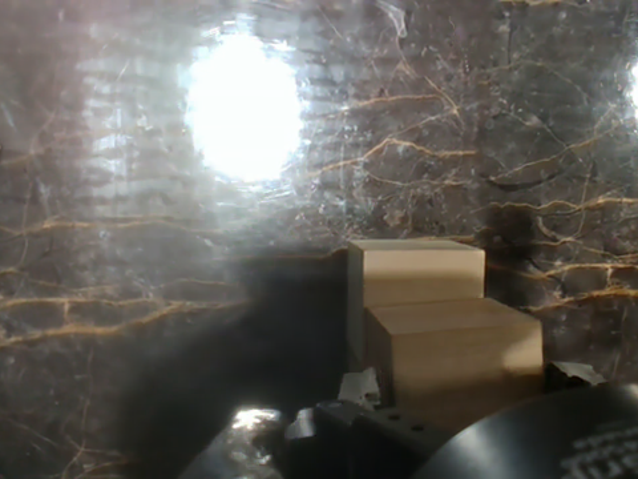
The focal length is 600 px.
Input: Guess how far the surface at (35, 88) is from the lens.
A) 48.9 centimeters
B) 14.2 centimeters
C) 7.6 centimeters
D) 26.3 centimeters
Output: D
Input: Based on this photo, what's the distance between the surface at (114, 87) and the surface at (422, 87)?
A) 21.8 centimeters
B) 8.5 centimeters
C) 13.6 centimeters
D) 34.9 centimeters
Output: C
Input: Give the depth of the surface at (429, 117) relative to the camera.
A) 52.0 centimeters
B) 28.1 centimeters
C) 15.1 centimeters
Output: B
